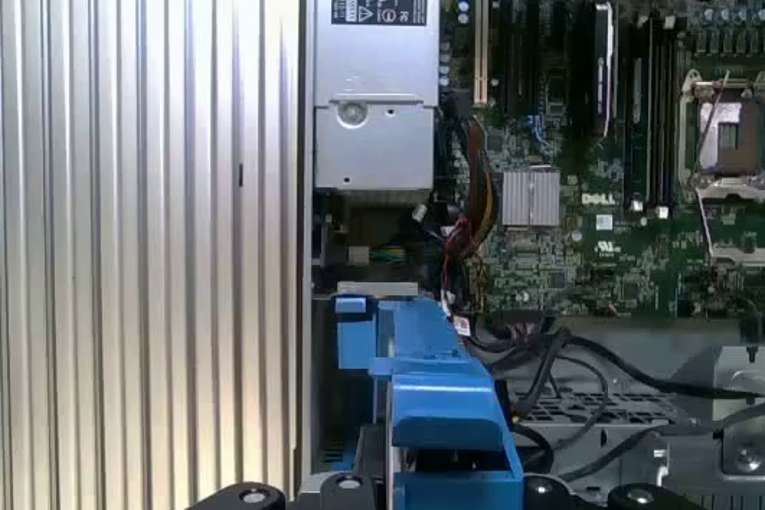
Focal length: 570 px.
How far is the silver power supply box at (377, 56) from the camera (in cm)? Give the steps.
Physical size ≈ 6.5 cm
Opposite edges: (314, 55), (438, 57)
Apparent size = √((438 − 314)² + (57 − 55)²) = 124 px
Distance from the camera = focal length × physical size / apparent size = 570 × 6.5 / 124 = 29.9 cm
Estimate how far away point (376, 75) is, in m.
0.299
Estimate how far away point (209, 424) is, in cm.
47.1
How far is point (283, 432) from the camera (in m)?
0.471
